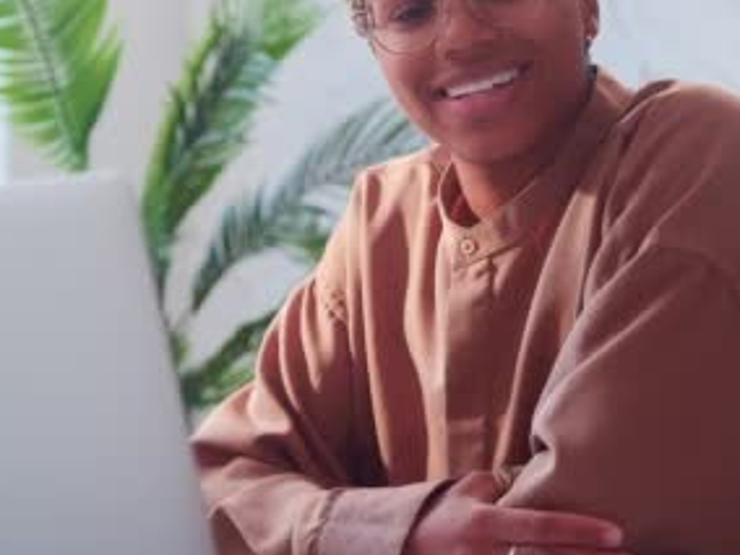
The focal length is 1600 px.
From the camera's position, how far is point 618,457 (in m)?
1.12

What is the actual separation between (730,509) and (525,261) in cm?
34

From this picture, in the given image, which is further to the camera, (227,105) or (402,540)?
(227,105)

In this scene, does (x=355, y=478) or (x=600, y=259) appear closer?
(x=600, y=259)

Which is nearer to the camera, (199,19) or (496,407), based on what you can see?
(496,407)

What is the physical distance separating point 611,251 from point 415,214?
1.04ft

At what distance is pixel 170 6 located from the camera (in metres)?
3.60

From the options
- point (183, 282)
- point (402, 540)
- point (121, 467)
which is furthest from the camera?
point (183, 282)

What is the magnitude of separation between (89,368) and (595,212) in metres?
0.69

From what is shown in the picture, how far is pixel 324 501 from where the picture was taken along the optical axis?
1223 mm

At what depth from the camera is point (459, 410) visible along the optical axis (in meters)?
1.40

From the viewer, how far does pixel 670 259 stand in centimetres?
120

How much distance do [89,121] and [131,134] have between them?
650mm

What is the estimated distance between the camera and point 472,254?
141 centimetres

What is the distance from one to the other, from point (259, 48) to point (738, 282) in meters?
1.77

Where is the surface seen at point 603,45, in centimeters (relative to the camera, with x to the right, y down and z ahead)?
(41, -40, 277)

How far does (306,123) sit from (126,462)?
2648 millimetres

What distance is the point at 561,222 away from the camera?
4.53 feet

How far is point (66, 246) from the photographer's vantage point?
718 mm

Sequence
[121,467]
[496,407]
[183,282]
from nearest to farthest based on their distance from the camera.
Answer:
[121,467] → [496,407] → [183,282]

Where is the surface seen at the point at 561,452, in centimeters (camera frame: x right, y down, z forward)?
(14, 12, 113)

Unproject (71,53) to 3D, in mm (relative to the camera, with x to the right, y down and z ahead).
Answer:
(-527, -396, 2842)

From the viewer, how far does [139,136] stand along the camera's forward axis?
3522 millimetres
